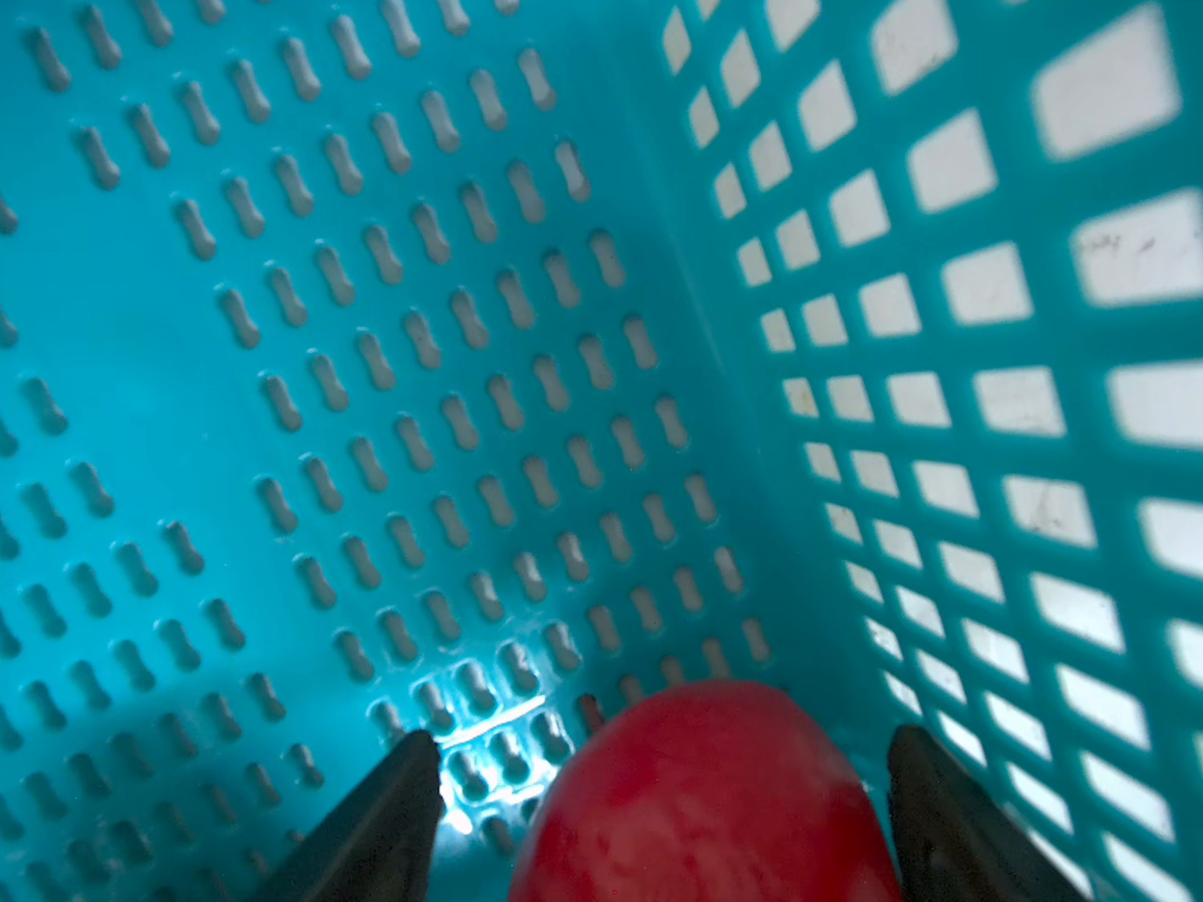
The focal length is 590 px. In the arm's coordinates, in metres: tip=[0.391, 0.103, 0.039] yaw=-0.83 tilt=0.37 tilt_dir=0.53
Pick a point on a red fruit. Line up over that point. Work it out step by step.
Red fruit: pixel (704, 833)
Where the gripper would land: (660, 765)
Offset right in the picture ~ 0.002 m
Offset up in the picture ~ 0.011 m (as if seen from straight overhead; perspective puts the point's pixel below the landing spot)
Picture right, in the arm's axes = (cos(yaw), sin(yaw)) = (cos(-0.83), sin(-0.83)) = (0.675, -0.738)
Picture up, in the arm's axes = (-sin(yaw), cos(yaw)) = (0.738, 0.675)
Move = offset right * picture right + offset up * picture up = 0.002 * (0.675, -0.738) + 0.011 * (0.738, 0.675) = (0.009, 0.006) m
Goal = tip + move = (0.391, 0.103) + (0.009, 0.006) = (0.400, 0.109) m
Length of the move = sqrt(0.009**2 + 0.006**2) = 0.011 m
Lined up before moving (within 0.02 m)? 0.011 < 0.02, so yes
